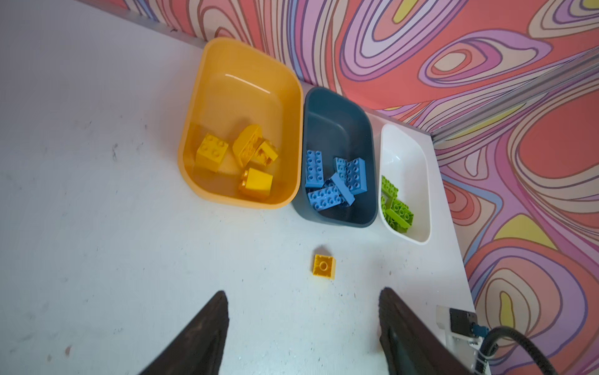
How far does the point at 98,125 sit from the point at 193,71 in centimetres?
15.8

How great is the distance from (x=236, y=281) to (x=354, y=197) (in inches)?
10.58

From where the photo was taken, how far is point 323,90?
1.339 feet

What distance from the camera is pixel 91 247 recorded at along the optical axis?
0.236 metres

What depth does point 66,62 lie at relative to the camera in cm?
27.1

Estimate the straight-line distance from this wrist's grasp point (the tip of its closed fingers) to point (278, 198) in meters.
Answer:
0.241

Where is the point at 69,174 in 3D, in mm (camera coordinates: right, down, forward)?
(-270, -11, 243)

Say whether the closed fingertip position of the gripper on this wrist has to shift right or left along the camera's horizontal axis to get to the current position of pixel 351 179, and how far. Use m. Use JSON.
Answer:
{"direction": "right", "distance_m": 0.103}

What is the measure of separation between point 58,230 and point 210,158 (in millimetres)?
171

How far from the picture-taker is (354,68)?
488 millimetres

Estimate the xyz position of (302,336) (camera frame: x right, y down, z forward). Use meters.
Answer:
(0.002, 0.219, 0.324)

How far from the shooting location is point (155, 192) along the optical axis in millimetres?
280

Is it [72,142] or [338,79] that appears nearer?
[72,142]

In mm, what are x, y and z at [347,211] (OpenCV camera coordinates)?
(95, 52, 431)

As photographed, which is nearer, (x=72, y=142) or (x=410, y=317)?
(x=410, y=317)

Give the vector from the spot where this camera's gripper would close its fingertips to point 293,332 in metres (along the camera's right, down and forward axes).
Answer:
(-0.011, 0.159, 0.225)

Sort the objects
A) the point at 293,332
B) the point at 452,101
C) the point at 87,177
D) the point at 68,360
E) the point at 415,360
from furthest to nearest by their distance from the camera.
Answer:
the point at 452,101 > the point at 293,332 > the point at 87,177 > the point at 68,360 > the point at 415,360

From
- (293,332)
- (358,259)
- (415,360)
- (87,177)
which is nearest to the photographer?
(415,360)

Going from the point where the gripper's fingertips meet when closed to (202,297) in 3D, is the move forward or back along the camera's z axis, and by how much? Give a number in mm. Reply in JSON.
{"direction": "forward", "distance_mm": 179}

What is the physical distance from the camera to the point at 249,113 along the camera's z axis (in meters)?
0.383

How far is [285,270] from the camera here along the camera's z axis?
339mm

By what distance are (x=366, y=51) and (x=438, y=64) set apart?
187mm

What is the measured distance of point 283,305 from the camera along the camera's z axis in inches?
12.67

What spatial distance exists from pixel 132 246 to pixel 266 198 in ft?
0.583

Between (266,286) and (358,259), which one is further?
(358,259)

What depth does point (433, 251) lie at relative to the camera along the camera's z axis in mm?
550

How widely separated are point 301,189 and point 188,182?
0.153 meters
